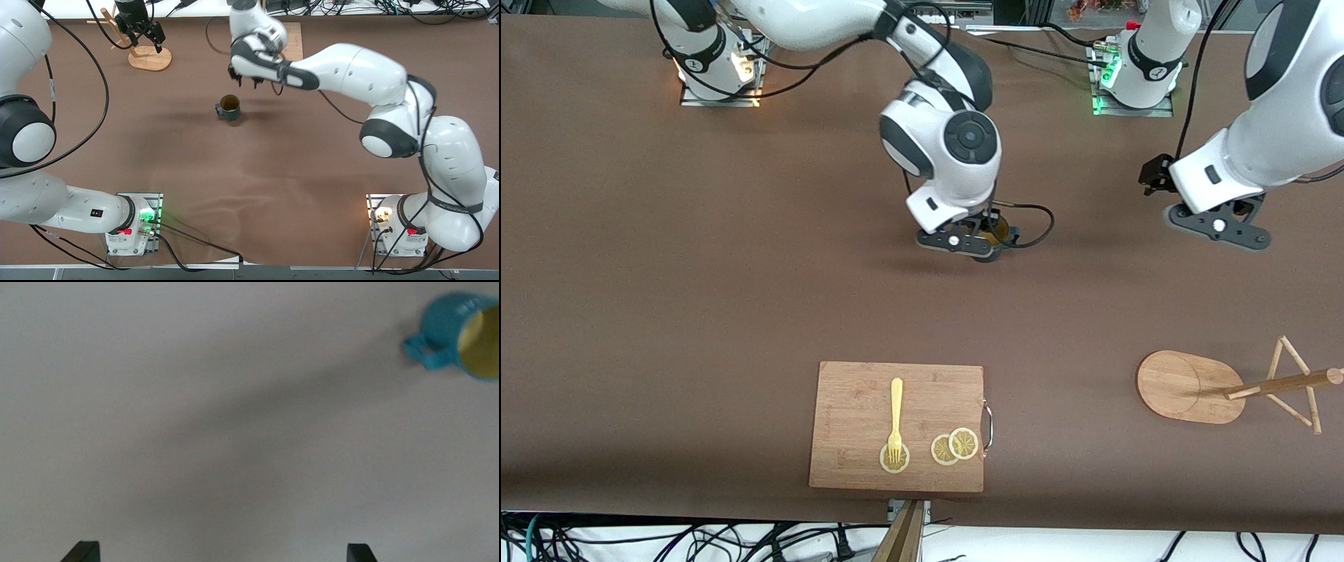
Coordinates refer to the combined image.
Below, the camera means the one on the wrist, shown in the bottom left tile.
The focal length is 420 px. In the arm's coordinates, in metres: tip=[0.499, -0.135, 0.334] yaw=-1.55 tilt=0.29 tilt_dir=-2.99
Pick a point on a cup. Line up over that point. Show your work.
Cup: at (479, 335)
Spot straight below the gripper: (229, 338)
Offset right in the image ≈ 0.282 m
Offset up in the image ≈ 0.002 m
Image right, in the arm's axes = (cos(yaw), sin(yaw)) = (cos(-1.55), sin(-1.55)) = (0.021, -1.000)
Image up, in the arm's axes = (-sin(yaw), cos(yaw)) = (1.000, 0.021)
Move = offset right * image right + offset up * image up = 0.282 * (0.021, -1.000) + 0.002 * (1.000, 0.021) = (0.008, -0.282) m
Goal = tip + move = (0.499, -0.135) + (0.008, -0.282) = (0.507, -0.417) m
Length of the move = sqrt(0.008^2 + (-0.282)^2) = 0.282 m
Lined up before the move (within 0.02 m)? 0.282 >= 0.02, so no
